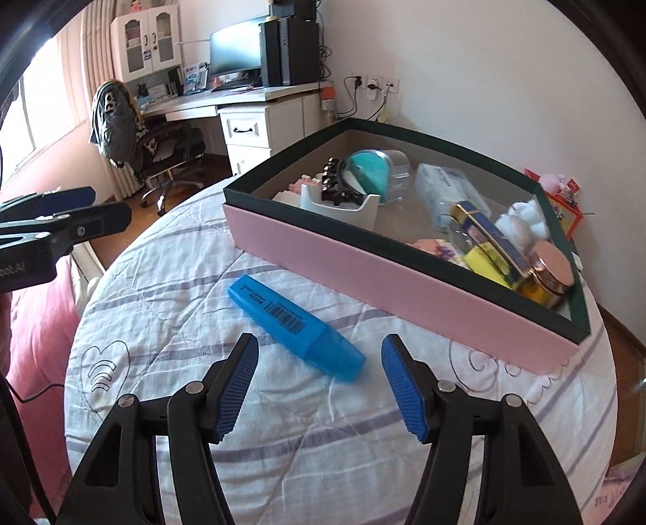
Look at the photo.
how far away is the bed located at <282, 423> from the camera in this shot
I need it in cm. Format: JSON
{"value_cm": 11.8}
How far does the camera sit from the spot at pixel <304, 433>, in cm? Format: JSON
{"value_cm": 11.5}
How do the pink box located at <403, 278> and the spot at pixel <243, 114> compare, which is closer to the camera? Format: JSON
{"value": "pink box located at <403, 278>"}
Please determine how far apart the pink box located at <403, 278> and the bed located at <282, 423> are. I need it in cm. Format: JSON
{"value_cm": 10.7}
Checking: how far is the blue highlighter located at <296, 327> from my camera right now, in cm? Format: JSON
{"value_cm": 14.3}
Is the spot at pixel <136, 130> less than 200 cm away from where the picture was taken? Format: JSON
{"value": true}
